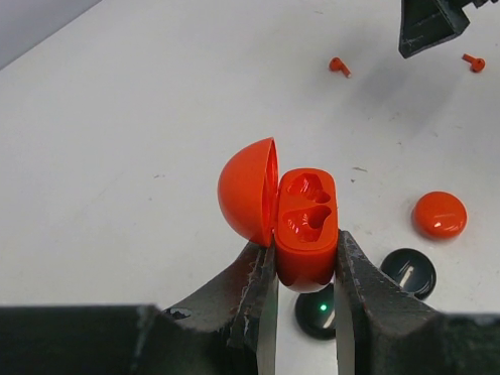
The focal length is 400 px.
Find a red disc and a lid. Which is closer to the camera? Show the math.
Red disc: at (439, 213), depth: about 37.0 cm
Lid: at (248, 182), depth: about 12.0 cm
Compare the depths: 12.0 < 37.0
Closer to the camera: lid
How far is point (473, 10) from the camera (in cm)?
54.6
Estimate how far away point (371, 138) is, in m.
0.440
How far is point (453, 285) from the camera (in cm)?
35.6
